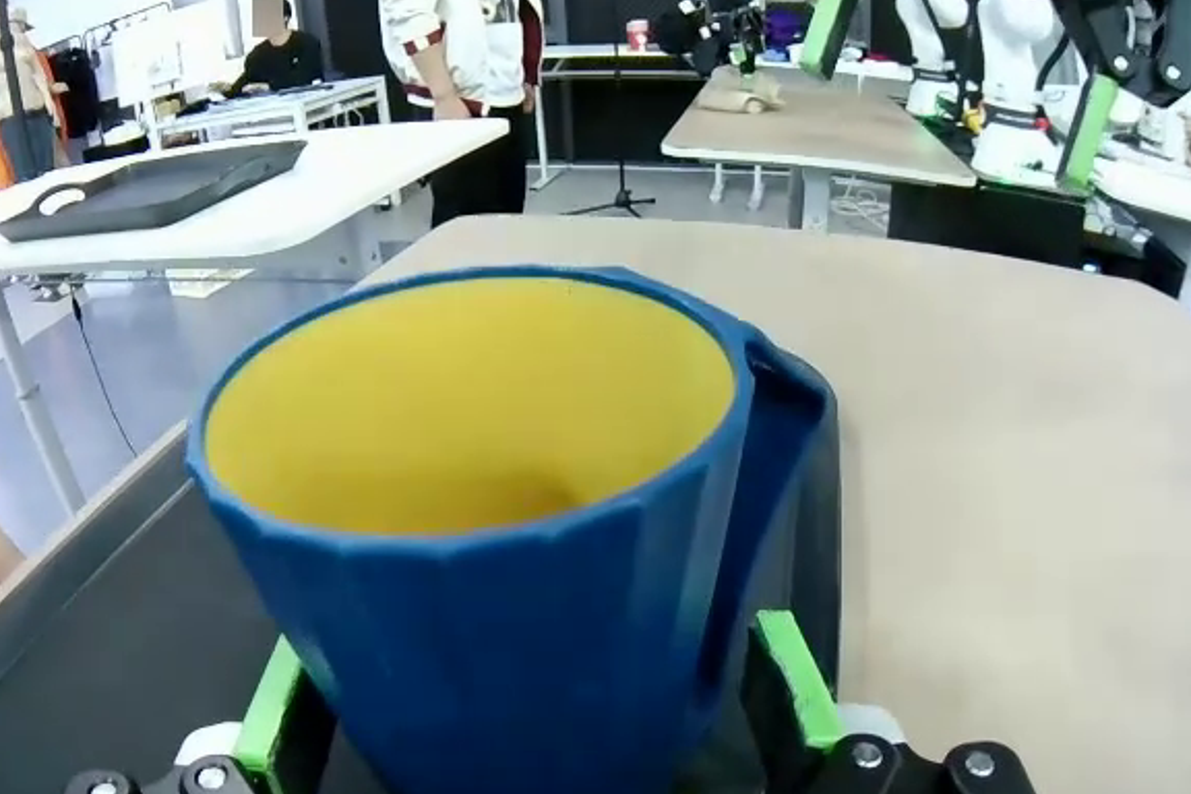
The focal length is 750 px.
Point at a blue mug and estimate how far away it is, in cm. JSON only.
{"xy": [497, 586], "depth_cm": 7.7}
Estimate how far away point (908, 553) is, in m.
0.23
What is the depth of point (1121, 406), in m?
0.30
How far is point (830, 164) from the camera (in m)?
1.26
